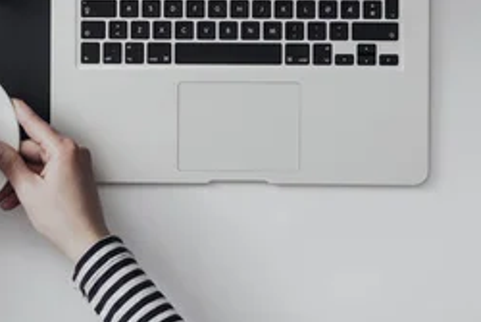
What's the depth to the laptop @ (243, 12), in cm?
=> I'd say 148.9 cm.
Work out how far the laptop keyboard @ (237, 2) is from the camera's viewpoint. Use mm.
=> Depth: 1489 mm.
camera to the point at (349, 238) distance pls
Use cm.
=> 150.5 cm, roughly.
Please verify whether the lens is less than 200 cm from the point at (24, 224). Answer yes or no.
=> yes
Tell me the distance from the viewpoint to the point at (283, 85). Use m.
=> Somewhere near 1.489 m.
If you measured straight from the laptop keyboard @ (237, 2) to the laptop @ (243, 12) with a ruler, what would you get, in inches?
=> Estimated: 0.4 in.
